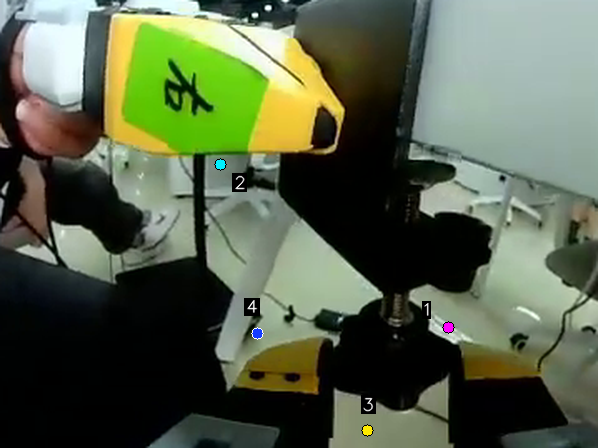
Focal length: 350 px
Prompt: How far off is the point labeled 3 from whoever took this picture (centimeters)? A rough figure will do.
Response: 73 cm

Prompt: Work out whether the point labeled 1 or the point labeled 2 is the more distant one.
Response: the point labeled 2

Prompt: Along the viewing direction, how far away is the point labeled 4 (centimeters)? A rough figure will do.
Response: 104 cm

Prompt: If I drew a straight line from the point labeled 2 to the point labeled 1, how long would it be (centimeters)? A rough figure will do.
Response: 128 cm

